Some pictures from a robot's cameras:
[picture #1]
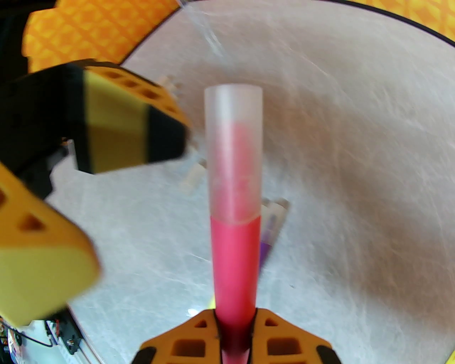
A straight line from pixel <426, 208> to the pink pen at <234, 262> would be 20.3 cm long.
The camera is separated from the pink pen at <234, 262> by 6.6 cm.
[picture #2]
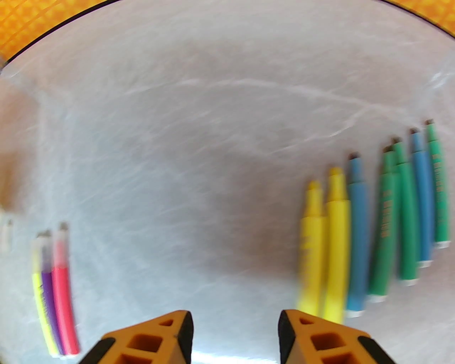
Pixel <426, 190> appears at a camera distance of 14.2 cm.
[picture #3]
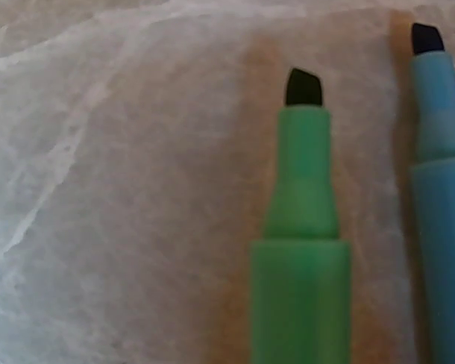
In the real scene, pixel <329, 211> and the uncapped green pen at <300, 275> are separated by 1.0 cm, point to point.
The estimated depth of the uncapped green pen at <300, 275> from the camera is 6.3 cm.
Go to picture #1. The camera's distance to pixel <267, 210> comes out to 21.8 cm.
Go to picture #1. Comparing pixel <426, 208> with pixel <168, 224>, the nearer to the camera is pixel <426, 208>.
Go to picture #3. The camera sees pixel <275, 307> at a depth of 6.4 cm.
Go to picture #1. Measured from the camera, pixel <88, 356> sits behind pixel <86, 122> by 15.4 cm.
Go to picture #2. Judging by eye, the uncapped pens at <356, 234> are 14.5 cm from the camera.
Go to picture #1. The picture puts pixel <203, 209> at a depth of 24.9 cm.
